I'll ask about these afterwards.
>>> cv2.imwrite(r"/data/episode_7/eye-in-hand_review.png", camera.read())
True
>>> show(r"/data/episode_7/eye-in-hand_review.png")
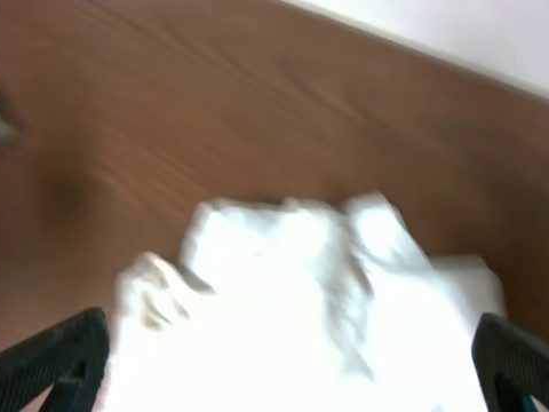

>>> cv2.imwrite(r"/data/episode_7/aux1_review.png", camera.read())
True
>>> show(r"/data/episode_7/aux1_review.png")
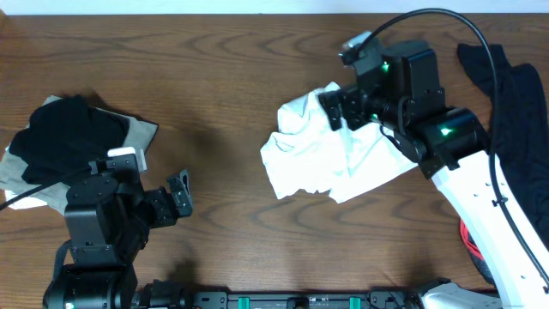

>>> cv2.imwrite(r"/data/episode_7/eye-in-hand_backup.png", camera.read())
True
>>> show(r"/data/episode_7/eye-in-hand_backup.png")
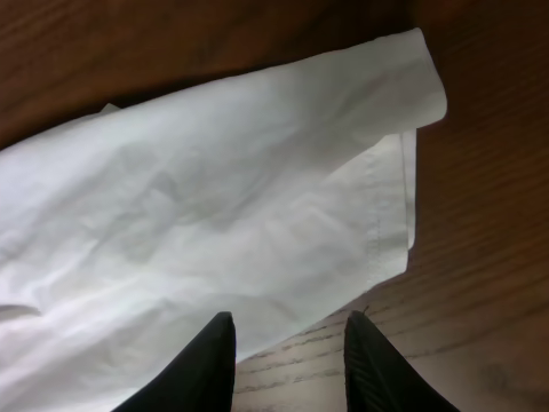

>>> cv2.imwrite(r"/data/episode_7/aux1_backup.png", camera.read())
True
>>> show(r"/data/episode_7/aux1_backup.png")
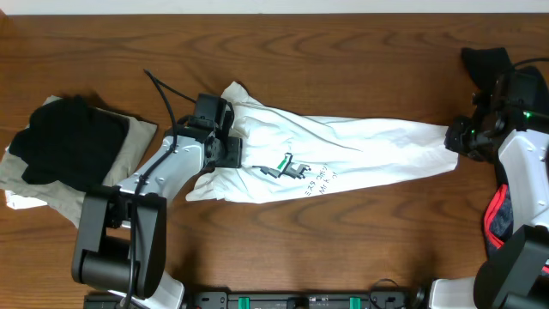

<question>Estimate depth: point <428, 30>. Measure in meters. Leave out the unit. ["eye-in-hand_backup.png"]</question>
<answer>0.175</answer>
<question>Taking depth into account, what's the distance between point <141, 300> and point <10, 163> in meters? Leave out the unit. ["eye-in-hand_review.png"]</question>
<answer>0.262</answer>
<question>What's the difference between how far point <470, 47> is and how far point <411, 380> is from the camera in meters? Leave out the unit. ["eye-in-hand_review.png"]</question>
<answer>0.092</answer>
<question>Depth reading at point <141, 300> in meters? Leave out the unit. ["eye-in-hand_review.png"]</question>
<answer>0.335</answer>
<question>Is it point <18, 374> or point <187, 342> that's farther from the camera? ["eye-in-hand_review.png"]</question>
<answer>point <187, 342></answer>
